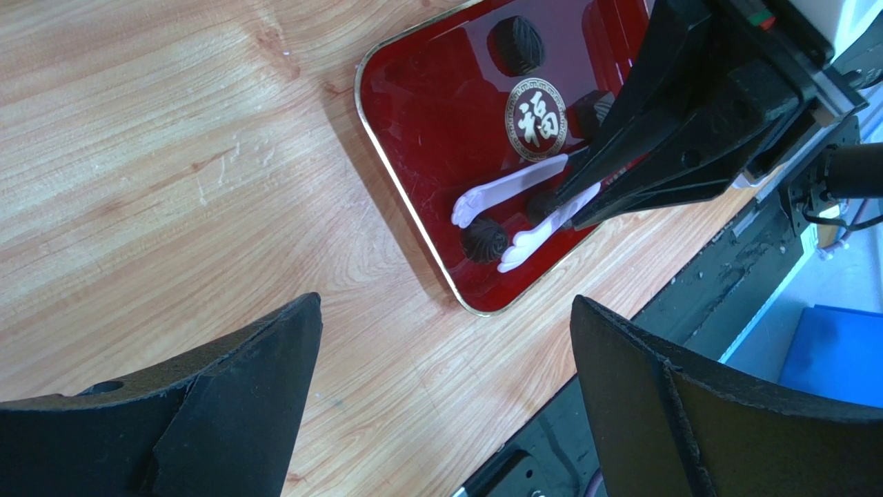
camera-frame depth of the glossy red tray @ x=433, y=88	26.0 cm
